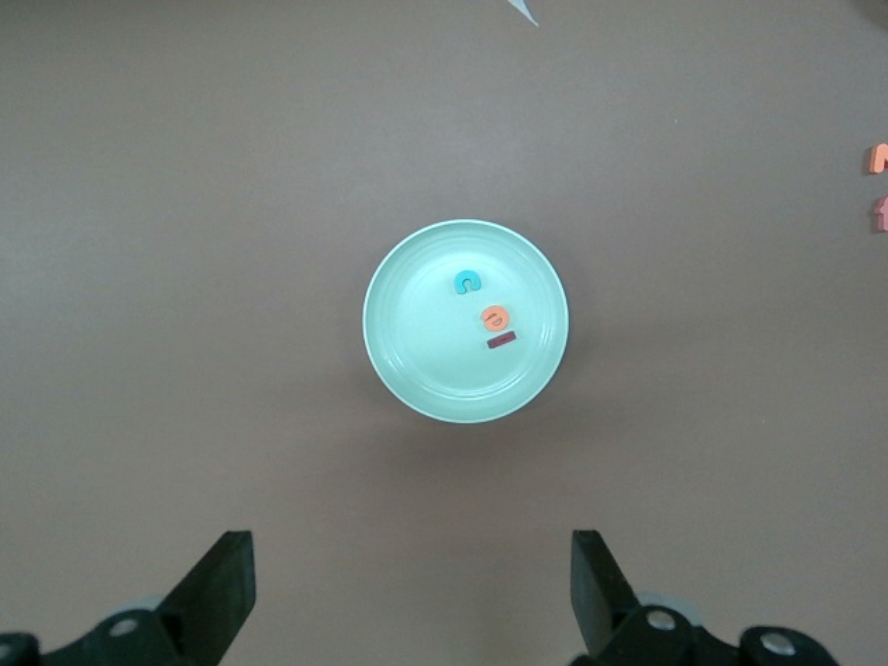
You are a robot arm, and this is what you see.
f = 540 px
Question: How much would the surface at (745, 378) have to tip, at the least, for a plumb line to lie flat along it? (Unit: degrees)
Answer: 90

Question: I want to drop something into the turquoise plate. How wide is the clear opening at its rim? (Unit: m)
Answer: 0.185

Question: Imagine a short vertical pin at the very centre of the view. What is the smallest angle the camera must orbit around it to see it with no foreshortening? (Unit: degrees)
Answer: 80

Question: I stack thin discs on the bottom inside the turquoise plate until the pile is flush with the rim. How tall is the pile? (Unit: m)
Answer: 0.019

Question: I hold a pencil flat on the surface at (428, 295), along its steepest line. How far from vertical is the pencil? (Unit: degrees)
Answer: 89

